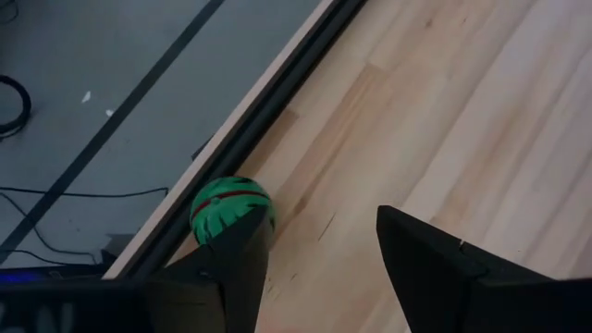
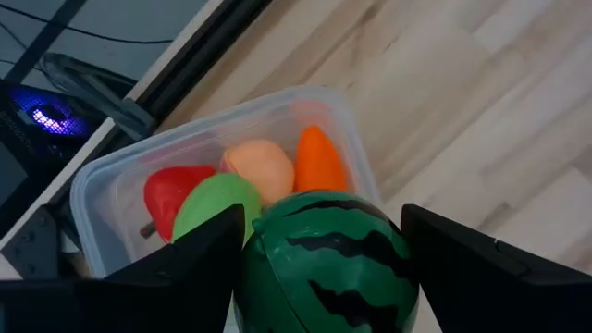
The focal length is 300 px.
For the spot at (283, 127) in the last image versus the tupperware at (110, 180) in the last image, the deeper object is the spot at (283, 127) in the last image.
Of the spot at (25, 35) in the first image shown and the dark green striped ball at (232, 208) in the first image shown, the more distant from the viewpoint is the spot at (25, 35) in the first image shown.
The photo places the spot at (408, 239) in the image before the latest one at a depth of 0.082 meters.
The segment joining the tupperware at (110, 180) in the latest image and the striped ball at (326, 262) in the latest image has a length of 0.169 meters.
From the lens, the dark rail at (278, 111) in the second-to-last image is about 0.272 meters away.
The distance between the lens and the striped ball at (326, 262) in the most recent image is 0.077 meters.
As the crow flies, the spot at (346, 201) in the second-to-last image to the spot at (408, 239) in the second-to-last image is 0.162 meters.
